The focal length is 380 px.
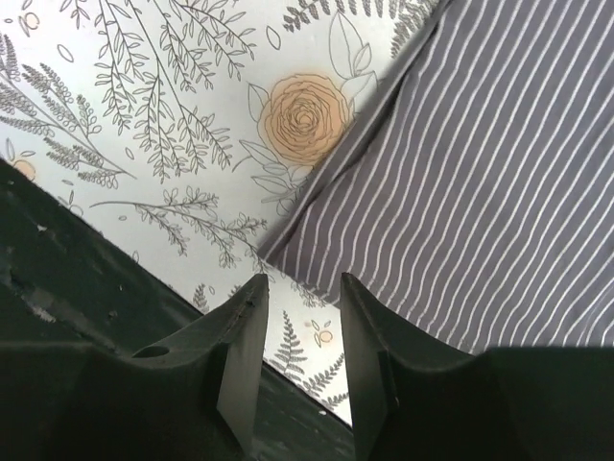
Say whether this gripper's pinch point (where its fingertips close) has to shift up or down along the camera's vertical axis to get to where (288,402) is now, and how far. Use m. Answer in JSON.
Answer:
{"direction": "down", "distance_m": 0.085}

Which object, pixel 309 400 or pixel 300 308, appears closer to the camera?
pixel 300 308

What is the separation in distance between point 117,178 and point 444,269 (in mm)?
168

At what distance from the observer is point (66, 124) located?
6.76 inches

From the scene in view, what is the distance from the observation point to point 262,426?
244mm

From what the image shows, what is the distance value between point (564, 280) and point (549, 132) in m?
0.08

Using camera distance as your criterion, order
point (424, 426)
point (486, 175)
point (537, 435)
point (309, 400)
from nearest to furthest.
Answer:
point (537, 435) → point (424, 426) → point (486, 175) → point (309, 400)

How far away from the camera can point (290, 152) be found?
0.17m

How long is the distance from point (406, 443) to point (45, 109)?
7.72 inches

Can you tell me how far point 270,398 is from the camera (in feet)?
0.76

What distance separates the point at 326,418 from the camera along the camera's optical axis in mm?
238

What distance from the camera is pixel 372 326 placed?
3.60 inches

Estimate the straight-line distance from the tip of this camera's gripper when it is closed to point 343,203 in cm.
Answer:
5.0

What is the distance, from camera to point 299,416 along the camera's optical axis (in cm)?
23.8

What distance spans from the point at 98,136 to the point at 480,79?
0.563 ft

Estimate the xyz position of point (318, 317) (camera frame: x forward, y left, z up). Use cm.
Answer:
(20.7, -0.6, -4.5)

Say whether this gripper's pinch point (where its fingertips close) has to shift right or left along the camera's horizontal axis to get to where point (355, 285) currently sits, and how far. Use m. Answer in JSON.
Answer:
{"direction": "right", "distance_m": 0.018}

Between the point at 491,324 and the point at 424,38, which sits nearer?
the point at 424,38

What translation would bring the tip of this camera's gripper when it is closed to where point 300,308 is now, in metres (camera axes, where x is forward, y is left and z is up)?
(0.056, 0.002, -0.021)

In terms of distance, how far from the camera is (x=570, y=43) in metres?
0.15

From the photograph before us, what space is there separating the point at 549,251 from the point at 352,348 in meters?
0.13

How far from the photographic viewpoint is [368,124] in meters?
0.17

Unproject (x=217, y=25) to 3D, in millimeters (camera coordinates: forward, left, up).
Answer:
(153, 37, 86)

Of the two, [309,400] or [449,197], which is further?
[309,400]

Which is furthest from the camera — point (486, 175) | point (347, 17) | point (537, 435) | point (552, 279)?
point (552, 279)

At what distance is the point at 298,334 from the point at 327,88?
130mm

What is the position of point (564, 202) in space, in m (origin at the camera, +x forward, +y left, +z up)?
(0.176, -0.122, 0.015)
